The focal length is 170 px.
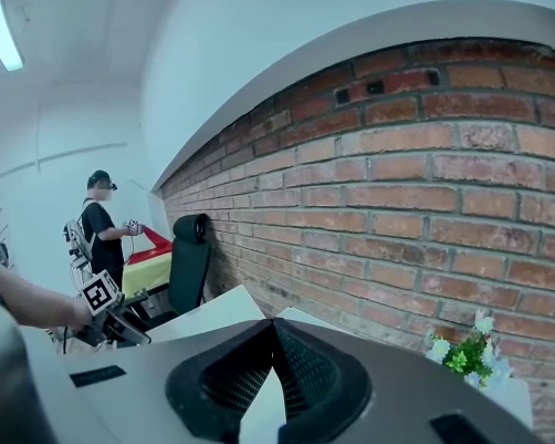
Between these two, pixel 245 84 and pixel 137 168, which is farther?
pixel 137 168

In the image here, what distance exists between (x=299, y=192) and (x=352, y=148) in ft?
0.61

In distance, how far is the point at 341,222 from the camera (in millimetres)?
404

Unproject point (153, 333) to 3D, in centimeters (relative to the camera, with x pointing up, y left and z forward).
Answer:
(-27.2, 31.1, 30.1)

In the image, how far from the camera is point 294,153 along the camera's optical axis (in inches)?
18.15

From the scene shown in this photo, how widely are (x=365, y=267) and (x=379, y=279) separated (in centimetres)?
4.6

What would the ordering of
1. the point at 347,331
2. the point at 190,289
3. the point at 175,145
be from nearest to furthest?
the point at 347,331
the point at 175,145
the point at 190,289

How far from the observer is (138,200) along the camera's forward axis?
181.9 cm

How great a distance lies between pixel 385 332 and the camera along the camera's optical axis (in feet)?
1.15

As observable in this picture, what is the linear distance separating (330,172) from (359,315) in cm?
39.4

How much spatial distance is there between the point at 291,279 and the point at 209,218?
2.099 ft

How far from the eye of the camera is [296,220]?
50.1 cm

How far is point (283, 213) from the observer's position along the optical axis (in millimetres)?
534

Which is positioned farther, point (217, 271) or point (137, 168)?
point (137, 168)

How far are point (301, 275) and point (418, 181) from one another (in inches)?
16.41

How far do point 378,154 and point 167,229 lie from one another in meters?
2.47

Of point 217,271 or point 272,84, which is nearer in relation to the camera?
point 272,84

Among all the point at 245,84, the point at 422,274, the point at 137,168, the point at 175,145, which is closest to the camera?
the point at 422,274

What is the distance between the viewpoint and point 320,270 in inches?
18.72

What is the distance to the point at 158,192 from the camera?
1.97m

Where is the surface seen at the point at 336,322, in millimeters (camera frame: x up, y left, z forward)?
(-315, -190, 459)

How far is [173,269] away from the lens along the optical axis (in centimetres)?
103.6

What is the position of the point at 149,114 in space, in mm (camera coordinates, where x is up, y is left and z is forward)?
(1030, 1167, 1194)
